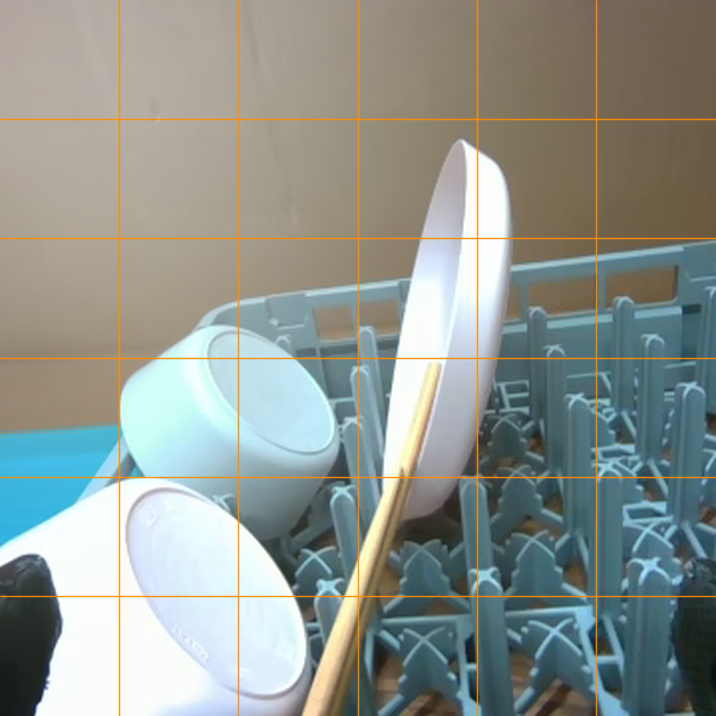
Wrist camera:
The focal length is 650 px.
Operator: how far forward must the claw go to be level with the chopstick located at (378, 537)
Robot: 103 mm
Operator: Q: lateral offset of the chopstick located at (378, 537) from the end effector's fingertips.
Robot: 5 mm right
